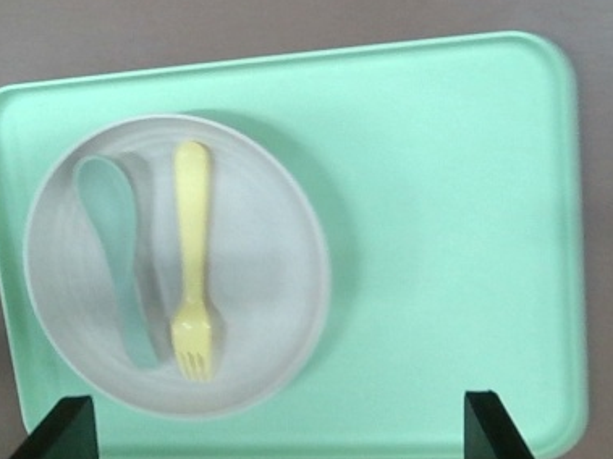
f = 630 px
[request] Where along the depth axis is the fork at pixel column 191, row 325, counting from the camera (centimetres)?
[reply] 40.6
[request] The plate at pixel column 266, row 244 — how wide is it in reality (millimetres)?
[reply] 196
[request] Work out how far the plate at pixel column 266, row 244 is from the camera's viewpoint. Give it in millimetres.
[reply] 400
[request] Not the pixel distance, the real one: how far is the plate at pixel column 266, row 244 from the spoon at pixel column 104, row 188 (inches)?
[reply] 4.2
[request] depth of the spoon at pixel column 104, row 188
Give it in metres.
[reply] 0.390
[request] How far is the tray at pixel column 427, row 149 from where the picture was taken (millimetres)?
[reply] 379
